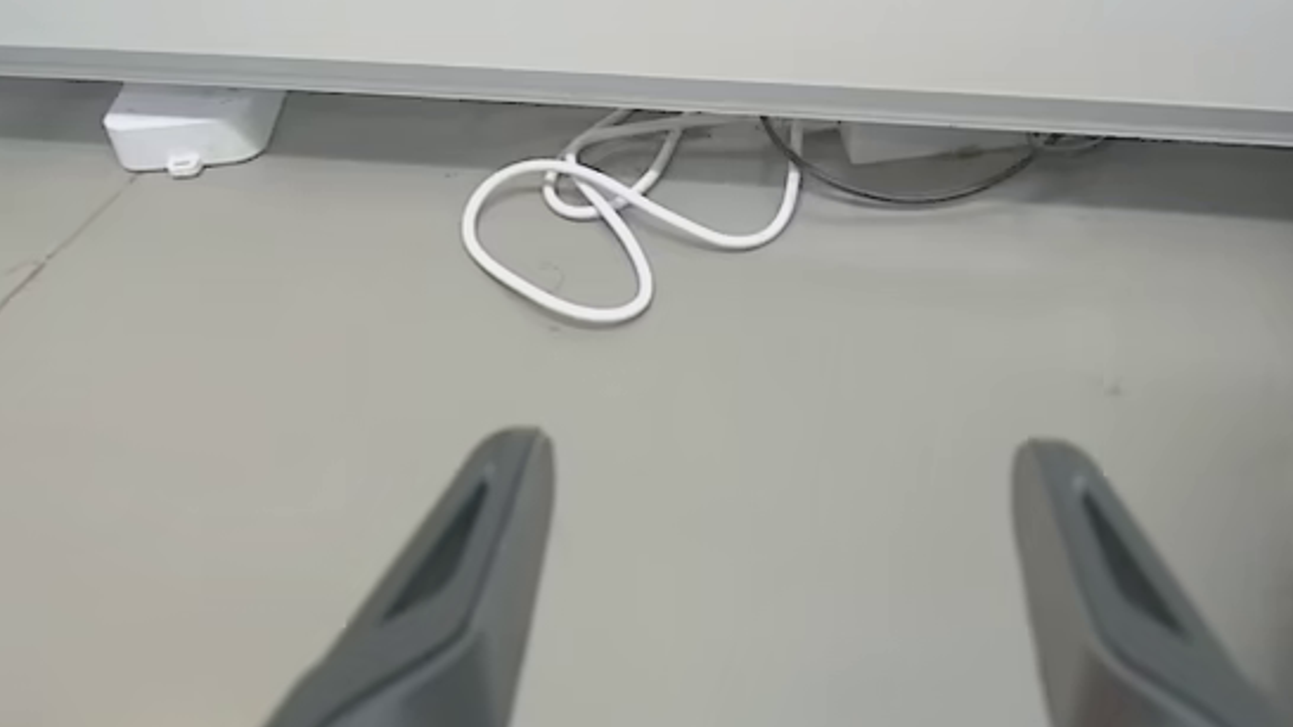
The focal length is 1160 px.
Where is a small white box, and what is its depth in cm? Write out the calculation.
Position in the image: (174, 126)
Endpoints: (107, 128), (270, 135)
Size in pixels = sqrt((270 - 107)^2 + (135 - 128)^2) = 163 px
True size ≈ 9.8 cm
Distance from the camera = focal length * true size / size in pixels = 1160 * 9.8 / 163 = 69.7 cm
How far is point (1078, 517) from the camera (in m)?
0.094
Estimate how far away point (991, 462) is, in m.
0.543
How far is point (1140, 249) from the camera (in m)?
0.647
